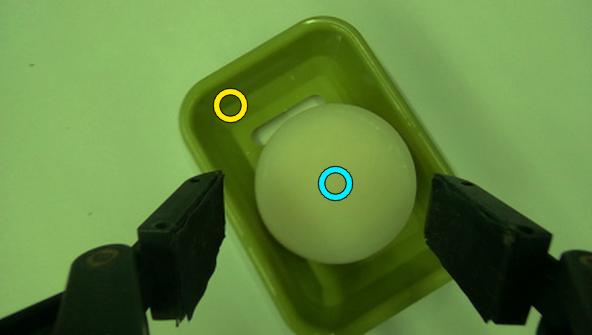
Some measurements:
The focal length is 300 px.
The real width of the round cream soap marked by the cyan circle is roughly 64 mm.
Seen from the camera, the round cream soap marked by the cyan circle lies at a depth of 117 mm.
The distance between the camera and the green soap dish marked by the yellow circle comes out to 150 mm.
